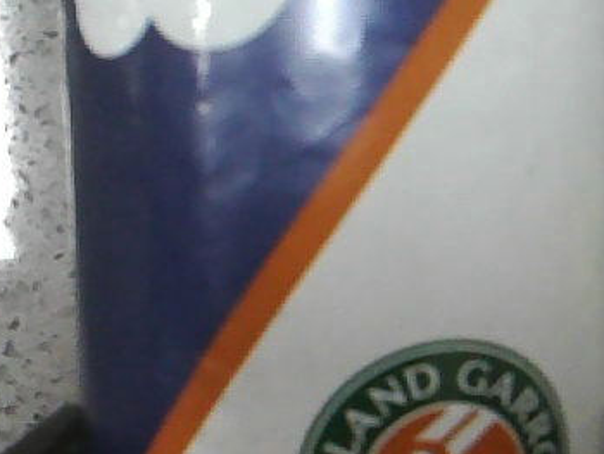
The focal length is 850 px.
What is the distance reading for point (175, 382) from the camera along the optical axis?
8.2 centimetres

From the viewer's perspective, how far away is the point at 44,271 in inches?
5.61

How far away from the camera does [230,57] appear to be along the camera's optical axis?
0.08 metres

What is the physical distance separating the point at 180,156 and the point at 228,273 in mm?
12

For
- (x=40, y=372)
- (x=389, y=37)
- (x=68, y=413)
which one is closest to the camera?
(x=389, y=37)

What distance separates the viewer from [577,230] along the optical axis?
8.6 cm

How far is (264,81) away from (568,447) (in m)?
0.05

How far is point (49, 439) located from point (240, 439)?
33 millimetres

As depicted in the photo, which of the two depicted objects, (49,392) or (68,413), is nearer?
(68,413)

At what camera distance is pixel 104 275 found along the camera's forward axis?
0.285 feet

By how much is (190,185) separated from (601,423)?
5.2 centimetres

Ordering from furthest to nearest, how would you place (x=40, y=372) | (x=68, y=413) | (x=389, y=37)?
(x=40, y=372) > (x=68, y=413) > (x=389, y=37)

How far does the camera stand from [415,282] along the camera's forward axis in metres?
0.08

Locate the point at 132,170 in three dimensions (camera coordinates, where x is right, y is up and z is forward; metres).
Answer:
(-0.016, 0.005, 0.082)

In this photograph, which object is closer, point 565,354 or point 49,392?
point 565,354

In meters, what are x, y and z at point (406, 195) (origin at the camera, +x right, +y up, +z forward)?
(0.010, 0.003, 0.078)

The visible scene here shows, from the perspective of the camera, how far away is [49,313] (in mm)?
144

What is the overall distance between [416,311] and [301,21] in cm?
2.9

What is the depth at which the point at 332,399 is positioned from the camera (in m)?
0.08

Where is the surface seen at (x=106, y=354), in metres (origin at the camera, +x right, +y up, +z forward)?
(-0.020, -0.013, 0.088)

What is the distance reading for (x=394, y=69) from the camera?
0.08 meters

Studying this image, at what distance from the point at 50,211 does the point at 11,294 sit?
0.01m
